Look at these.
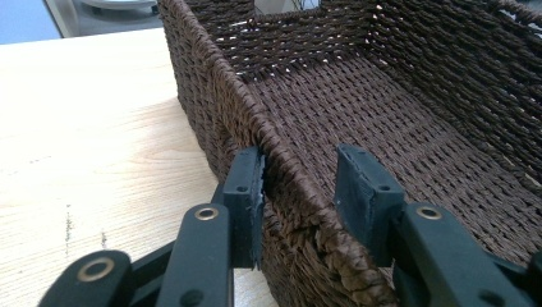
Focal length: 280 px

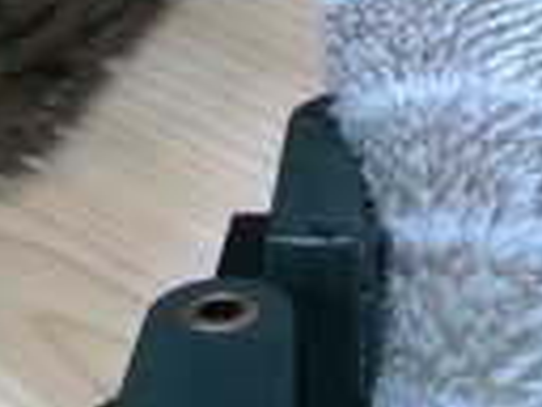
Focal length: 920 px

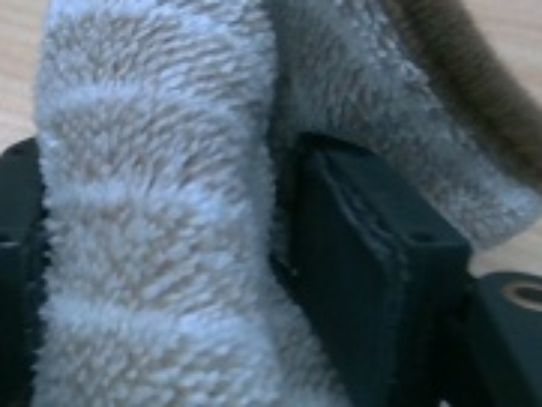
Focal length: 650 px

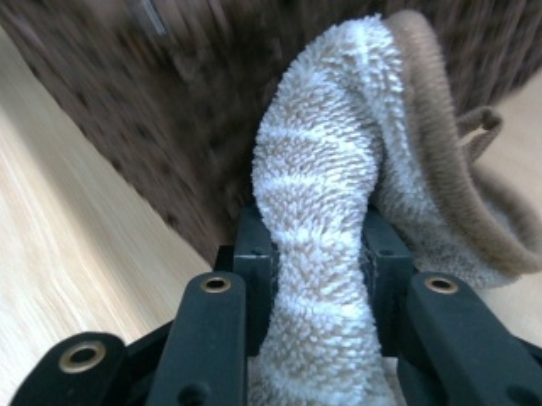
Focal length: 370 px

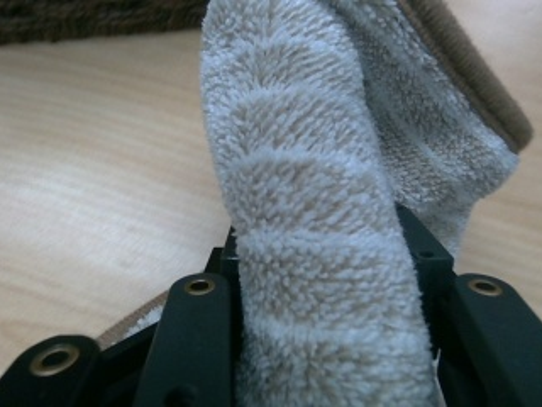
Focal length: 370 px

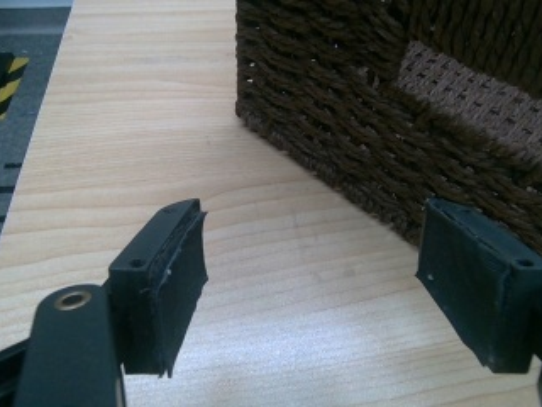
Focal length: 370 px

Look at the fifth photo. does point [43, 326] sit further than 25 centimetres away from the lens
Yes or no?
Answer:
No
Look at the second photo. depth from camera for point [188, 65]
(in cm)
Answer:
22.0
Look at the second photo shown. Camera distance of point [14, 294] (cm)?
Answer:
19.7
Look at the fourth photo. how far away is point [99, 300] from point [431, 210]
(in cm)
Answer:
14.3
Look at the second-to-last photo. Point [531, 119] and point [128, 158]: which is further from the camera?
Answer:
point [531, 119]
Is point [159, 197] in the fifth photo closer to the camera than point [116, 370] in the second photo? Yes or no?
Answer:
Yes
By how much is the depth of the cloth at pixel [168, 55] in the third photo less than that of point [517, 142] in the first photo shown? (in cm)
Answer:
17.0
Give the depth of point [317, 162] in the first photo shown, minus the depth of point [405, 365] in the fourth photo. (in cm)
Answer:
17.2
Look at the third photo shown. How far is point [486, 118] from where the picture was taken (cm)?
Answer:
9.8
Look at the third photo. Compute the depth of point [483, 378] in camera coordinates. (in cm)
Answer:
7.1
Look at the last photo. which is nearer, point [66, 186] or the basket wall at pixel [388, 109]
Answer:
basket wall at pixel [388, 109]
